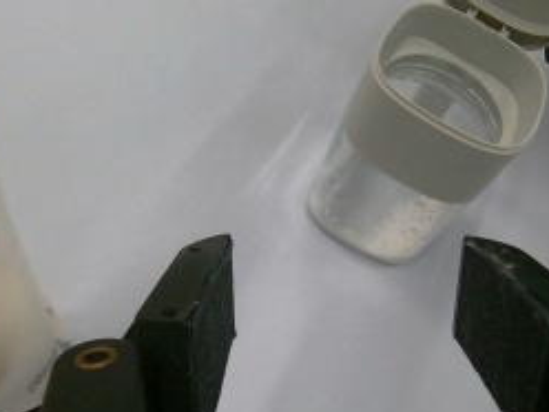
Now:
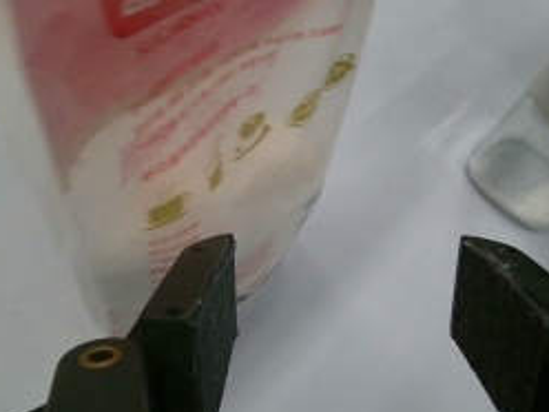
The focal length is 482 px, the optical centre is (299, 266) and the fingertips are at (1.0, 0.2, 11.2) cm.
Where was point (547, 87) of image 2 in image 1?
[358, 123]
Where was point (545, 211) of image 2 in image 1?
[400, 247]
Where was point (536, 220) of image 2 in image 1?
[394, 256]
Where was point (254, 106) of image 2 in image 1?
out of view
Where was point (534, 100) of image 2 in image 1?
[350, 138]
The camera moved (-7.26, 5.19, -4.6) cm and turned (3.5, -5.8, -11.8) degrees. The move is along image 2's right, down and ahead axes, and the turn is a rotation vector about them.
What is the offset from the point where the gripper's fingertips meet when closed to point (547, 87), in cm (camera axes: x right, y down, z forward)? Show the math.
Same point in image 1: (358, 123)
Lens distortion: small
With the camera's turn undone = (358, 123) rotated by (-3.5, 5.8, 11.8) degrees = (432, 172)
Parallax in x = 432 − 547 = -115 px
Pixels from centre = 432 − 299 = 133 px
Depth = (focal length × move right − pixels from centre × move ahead) ÷ parallax = (482 × (-7.26) − 133 × (-4.6)) ÷ (-115) = (-3499.32 − (-611.8)) ÷ (-115) = -2887.52 ÷ (-115) = 25.1 cm
Right of the camera ≈ 13.1 cm
Down from the camera ≈ -9.4 cm
From the fingertips = (right, down, depth) − fingertips = (13.1, -9.4, 25.1) − (1.0, 0.2, 11.2) = (12.1, -9.6, 13.9) cm
Between the fingers? no
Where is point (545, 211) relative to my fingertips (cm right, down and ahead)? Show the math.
Same point in image 1: (400, 247)
Lens distortion: small
With the camera's turn undone = (400, 247) rotated by (-3.5, 5.8, 11.8) degrees = (451, 303)
Parallax in x = 451 − 545 = -94 px
Pixels from centre = 451 − 299 = 152 px
Depth = (focal length × move right − pixels from centre × move ahead) ÷ parallax = (482 × (-7.26) − 152 × (-4.6)) ÷ (-94) = (-3499.32 − (-699.2)) ÷ (-94) = -2800.12 ÷ (-94) = 29.8 cm
Right of the camera ≈ 15.4 cm
Down from the camera ≈ -3.4 cm
From the fingertips = (right, down, depth) − fingertips = (15.4, -3.4, 29.8) − (1.0, 0.2, 11.2) = (14.4, -3.6, 18.6) cm
Between the fingers? no
